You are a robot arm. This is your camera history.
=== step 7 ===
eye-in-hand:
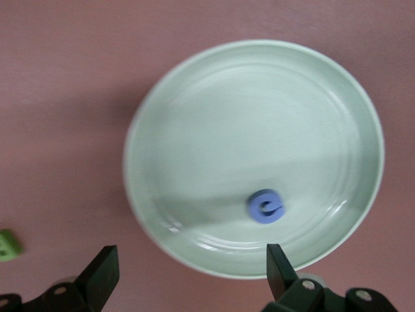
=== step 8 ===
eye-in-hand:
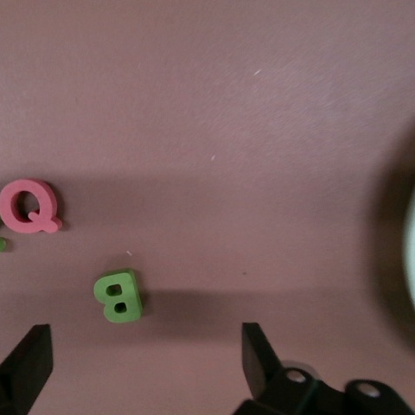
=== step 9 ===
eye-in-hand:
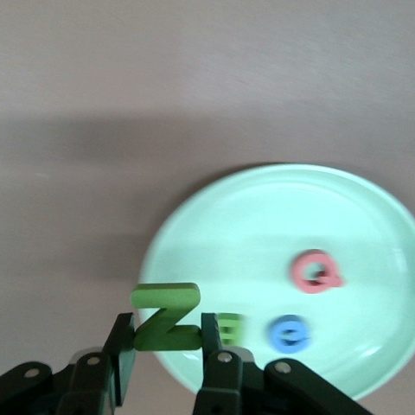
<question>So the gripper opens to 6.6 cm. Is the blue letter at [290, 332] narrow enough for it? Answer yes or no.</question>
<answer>yes</answer>
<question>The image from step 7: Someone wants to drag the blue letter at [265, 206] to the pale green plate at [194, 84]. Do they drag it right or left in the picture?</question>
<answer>left</answer>
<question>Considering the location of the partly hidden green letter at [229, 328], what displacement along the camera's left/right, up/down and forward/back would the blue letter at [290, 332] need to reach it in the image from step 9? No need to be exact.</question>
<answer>5 cm to the left / 0 cm up / 1 cm forward</answer>
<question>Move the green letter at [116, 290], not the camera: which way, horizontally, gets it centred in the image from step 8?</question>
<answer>right</answer>
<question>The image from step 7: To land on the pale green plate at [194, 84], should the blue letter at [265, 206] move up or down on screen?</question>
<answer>up</answer>
